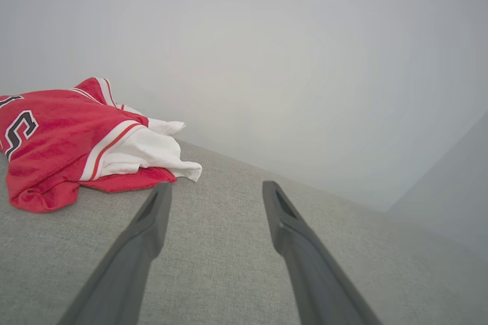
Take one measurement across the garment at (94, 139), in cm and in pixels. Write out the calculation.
Real size ≈ 23.6 cm
Opposite edges: (6, 158), (179, 122)
Size in the image = √((179 - 6)² + (158 - 122)²) = 177 px
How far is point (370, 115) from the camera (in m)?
0.574
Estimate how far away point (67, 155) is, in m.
0.228
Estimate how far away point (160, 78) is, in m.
0.533
